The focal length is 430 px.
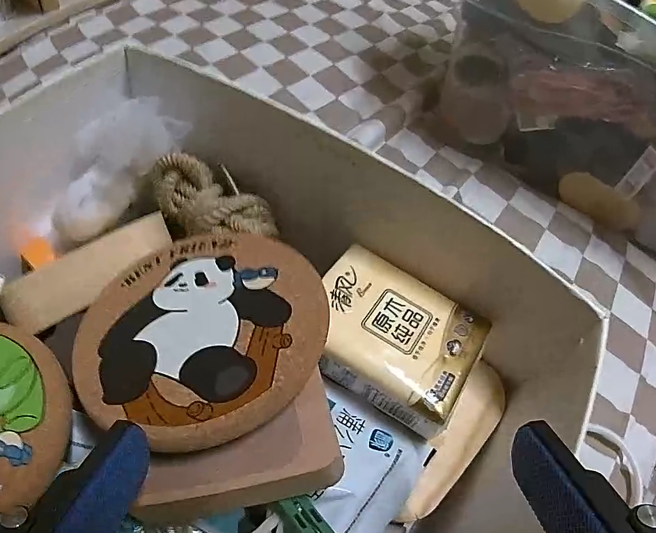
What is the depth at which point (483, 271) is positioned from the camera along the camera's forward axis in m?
0.161

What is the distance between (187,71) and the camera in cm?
18.2

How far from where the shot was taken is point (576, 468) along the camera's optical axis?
76mm

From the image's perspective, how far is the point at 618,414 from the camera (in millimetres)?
225

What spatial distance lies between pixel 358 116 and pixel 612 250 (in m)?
0.258

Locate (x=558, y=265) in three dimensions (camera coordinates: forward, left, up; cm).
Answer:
(30.1, -17.9, 0.3)

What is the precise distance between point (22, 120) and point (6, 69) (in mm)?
315

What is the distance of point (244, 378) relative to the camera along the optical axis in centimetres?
12.2

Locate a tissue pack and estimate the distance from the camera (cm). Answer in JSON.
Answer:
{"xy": [399, 337], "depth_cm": 16.2}

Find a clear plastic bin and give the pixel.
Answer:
(608, 100)

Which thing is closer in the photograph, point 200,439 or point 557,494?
point 557,494

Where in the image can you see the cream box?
(364, 149)

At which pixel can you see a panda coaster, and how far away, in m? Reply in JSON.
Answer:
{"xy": [200, 351], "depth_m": 0.131}

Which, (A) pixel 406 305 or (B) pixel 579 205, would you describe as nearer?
(A) pixel 406 305

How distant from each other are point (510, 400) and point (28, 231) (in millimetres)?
263

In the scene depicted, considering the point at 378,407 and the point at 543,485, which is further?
the point at 378,407

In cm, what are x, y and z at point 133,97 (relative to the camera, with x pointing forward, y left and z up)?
(20.7, 10.6, 9.4)

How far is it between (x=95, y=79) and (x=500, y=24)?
0.927 ft

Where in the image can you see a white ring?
[608, 449]

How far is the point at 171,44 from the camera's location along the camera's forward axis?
1.289 feet

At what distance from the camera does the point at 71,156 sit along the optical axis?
0.197 metres

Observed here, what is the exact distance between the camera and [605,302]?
0.284 m
